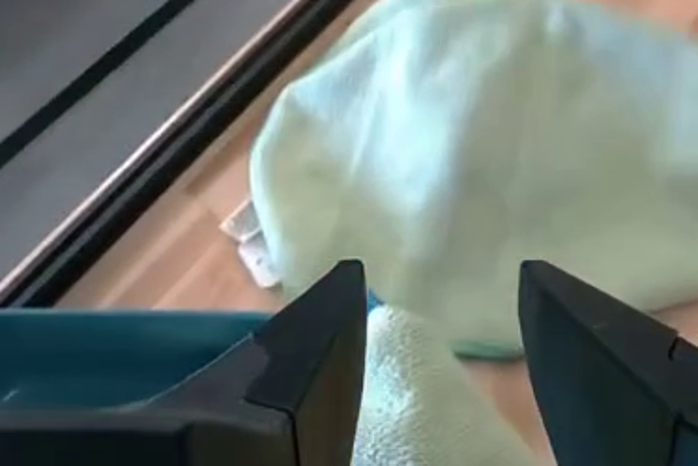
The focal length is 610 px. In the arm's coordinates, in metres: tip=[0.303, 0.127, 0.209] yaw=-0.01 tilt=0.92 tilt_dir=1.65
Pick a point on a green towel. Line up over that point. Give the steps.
Green towel: pixel (515, 126)
Spot straight below the gripper: (457, 402)
Error right in the picture: about 0.040 m
Error up in the picture: about 0.166 m
Picture right, in the arm's axes = (cos(yaw), sin(yaw)) = (cos(-0.01), sin(-0.01)) = (1.000, -0.010)
Picture up, in the arm's axes = (-sin(yaw), cos(yaw)) = (0.010, 1.000)
Move = error right * picture right + error up * picture up = 0.040 * (1.000, -0.010) + 0.166 * (0.010, 1.000) = (0.042, 0.166) m
Target = tip + move = (0.303, 0.127) + (0.042, 0.166) = (0.345, 0.293) m
Distance to move = sqrt(0.042^2 + 0.166^2) = 0.171 m
Lined up to begin with (within 0.02 m)? 0.171 >= 0.02, so no
